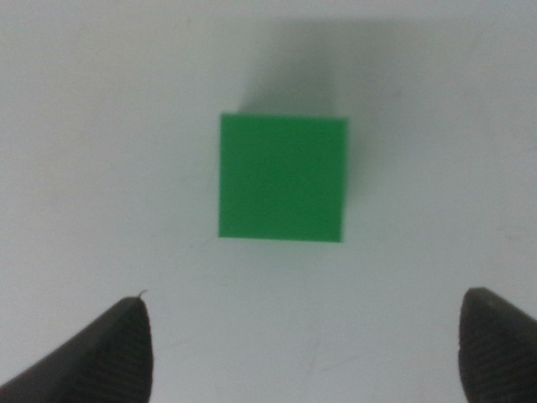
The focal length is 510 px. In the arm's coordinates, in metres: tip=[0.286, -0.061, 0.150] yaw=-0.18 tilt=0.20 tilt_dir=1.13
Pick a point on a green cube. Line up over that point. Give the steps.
Green cube: at (283, 151)
Spot straight below the gripper: (287, 245)
Gap right in the picture ~ -0.001 m
Gap up in the picture ~ 0.037 m
Picture right, in the arm's axes = (cos(yaw), sin(yaw)) = (cos(-0.18), sin(-0.18)) = (0.984, -0.179)
Picture up, in the arm's axes = (-sin(yaw), cos(yaw)) = (0.179, 0.984)
Move = gap right * picture right + gap up * picture up = -0.001 * (0.984, -0.179) + 0.037 * (0.179, 0.984) = (0.006, 0.037) m
New position = tip + move = (0.286, -0.061) + (0.006, 0.037) = (0.292, -0.024) m
Distance to move = sqrt(0.006**2 + 0.037**2) = 0.037 m
Already lined up (within 0.02 m)? 0.037 >= 0.02, so no
